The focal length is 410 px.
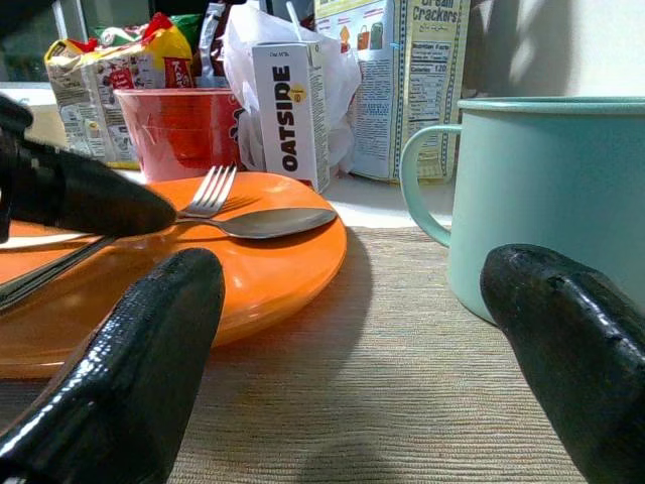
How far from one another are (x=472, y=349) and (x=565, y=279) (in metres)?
0.073

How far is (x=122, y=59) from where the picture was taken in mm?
406

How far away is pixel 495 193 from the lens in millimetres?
138

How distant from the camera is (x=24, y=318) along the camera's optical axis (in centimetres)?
15.0

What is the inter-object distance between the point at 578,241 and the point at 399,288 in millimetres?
73

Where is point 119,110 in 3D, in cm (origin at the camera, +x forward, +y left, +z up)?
(42.2, 21.1, 13.1)

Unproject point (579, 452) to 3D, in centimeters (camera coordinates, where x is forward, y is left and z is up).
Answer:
(6.9, -4.4, -3.7)

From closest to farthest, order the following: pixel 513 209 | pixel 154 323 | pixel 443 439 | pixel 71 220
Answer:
pixel 154 323, pixel 443 439, pixel 513 209, pixel 71 220

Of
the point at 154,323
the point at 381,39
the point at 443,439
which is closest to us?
the point at 154,323

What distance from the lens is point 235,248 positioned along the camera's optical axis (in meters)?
0.204

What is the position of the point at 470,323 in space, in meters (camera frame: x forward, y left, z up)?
(0.153, -0.056, -0.033)

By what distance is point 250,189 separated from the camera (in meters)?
0.290

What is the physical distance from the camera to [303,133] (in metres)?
0.311

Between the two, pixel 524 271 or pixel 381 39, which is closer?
pixel 524 271

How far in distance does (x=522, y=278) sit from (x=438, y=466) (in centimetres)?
5.0

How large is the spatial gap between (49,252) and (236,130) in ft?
0.614

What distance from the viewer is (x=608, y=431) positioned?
0.062 metres

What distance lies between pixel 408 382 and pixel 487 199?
0.223 ft

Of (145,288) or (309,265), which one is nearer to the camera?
(145,288)

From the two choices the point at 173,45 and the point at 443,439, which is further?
the point at 173,45

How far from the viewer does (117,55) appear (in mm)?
408

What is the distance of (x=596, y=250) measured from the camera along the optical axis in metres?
0.125

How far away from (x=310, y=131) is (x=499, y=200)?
0.196 meters
